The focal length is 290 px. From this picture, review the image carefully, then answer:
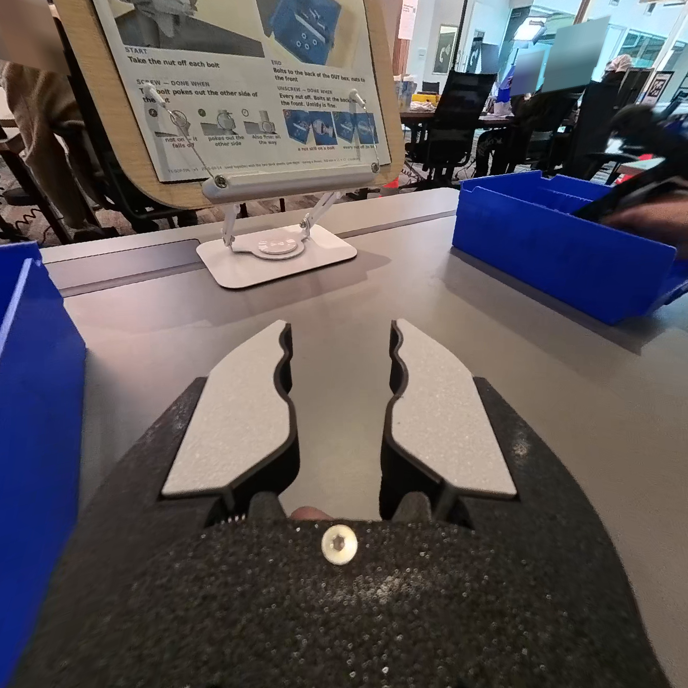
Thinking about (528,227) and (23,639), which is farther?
(528,227)

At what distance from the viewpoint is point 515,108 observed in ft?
9.580

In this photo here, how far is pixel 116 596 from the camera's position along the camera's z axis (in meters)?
0.045

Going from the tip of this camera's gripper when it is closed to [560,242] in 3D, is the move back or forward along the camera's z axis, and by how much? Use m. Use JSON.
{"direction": "forward", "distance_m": 0.217}

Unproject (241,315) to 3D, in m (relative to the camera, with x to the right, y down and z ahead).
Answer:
(-0.123, -0.034, 0.345)

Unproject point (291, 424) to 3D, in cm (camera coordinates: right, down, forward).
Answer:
(-1.4, 2.1, 7.6)

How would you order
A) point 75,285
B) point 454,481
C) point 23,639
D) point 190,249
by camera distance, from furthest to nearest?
point 190,249
point 75,285
point 23,639
point 454,481

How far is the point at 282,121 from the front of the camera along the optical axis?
318 millimetres

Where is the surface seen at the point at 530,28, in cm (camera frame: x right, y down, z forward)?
(201.8, -341.8, 312.3)

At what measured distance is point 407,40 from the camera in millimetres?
4610

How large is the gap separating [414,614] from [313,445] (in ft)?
0.622

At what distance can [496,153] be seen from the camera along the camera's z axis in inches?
130.80

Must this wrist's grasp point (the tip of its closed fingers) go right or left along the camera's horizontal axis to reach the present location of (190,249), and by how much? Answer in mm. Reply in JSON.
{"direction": "left", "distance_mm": 250}

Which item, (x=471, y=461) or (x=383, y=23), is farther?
(x=383, y=23)

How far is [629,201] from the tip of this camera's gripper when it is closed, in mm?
463

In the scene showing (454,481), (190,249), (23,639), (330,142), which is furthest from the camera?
(190,249)

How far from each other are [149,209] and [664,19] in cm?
778.7

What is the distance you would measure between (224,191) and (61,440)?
0.808 feet

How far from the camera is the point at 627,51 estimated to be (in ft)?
15.453

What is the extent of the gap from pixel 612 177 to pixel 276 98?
101.20 inches

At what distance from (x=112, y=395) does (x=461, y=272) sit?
454 mm

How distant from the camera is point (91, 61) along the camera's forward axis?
241 millimetres

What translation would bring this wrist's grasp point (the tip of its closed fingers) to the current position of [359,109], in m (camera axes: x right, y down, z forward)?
(0.020, -0.285, 0.220)

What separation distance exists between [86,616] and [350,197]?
354.2 centimetres

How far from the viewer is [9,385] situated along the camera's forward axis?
0.476 ft

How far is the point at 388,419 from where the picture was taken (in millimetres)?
78

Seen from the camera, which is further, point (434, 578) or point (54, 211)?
point (54, 211)
